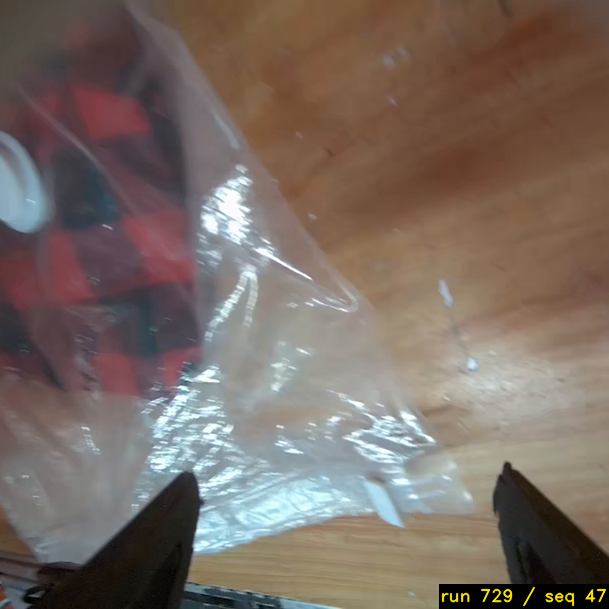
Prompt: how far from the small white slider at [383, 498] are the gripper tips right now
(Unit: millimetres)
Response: Something like 124 mm.

